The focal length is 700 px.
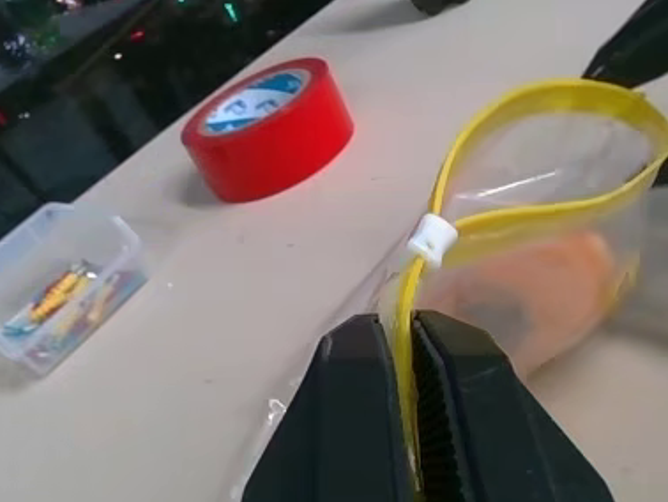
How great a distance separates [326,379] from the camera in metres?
0.07

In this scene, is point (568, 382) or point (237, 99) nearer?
point (568, 382)

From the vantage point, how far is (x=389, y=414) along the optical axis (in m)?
0.07

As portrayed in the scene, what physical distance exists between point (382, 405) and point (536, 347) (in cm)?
13.3

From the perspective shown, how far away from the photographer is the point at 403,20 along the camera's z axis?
1.931ft

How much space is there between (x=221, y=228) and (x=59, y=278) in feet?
0.35

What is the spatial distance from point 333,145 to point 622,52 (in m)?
0.22

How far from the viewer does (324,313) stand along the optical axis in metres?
0.32

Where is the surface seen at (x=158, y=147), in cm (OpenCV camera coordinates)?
(-14.9, -8.7, 60.2)

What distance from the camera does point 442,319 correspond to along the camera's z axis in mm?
92

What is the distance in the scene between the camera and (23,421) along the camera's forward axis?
1.158ft

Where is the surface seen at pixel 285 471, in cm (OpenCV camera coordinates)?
(-0.5, 2.1, 6.6)

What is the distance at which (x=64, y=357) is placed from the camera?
38.2 cm

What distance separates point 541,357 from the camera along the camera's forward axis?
200 mm

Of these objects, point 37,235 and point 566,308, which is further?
point 37,235

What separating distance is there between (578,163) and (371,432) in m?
0.14

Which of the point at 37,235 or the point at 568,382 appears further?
the point at 37,235

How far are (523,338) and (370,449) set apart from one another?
0.13 metres

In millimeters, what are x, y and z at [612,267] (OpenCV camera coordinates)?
(73, 5, 184)

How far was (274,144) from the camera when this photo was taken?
1.393ft

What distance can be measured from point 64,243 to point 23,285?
0.04 metres
